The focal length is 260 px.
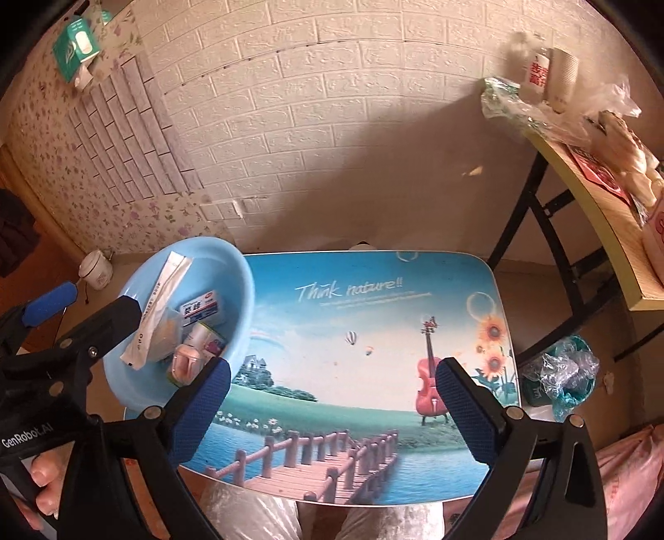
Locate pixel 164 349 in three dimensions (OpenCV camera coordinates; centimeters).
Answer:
(-24.4, 9.2, 30.1)

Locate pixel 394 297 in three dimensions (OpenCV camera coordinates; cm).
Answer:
(8.7, 1.7, 34.9)

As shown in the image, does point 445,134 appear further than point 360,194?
No

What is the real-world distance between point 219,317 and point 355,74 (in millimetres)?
599

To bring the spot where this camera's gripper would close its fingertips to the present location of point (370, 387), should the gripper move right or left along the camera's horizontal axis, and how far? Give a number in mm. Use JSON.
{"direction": "right", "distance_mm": 44}

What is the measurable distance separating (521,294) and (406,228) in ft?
2.020

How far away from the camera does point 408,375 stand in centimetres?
28.5

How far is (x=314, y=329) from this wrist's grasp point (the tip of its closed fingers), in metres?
0.209

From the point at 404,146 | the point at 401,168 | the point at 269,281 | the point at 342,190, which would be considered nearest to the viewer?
the point at 269,281

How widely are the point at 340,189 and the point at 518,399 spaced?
0.727 m

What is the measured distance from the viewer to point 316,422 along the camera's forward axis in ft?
0.870

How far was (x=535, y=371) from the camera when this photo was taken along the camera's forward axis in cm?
50.8

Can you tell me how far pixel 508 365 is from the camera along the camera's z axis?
0.268 metres

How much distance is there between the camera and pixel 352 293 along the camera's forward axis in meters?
0.361

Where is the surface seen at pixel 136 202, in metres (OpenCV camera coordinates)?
(-0.913, -0.383, 0.874)

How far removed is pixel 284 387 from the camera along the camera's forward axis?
293mm

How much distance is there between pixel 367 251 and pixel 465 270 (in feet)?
0.525

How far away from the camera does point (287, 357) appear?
0.316m

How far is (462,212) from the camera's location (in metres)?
0.754

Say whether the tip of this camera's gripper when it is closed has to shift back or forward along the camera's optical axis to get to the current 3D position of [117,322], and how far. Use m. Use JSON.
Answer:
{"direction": "back", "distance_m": 0.045}

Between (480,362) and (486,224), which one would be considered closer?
(480,362)

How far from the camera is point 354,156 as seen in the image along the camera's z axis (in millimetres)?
657

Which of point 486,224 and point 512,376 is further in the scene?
point 486,224

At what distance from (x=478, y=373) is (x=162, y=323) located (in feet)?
1.470

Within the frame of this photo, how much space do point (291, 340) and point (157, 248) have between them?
1.280 metres

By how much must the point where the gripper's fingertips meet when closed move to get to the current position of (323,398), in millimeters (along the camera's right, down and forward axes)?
(-12, 97, 152)

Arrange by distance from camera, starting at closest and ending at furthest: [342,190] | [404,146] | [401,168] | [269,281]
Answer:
1. [269,281]
2. [404,146]
3. [401,168]
4. [342,190]
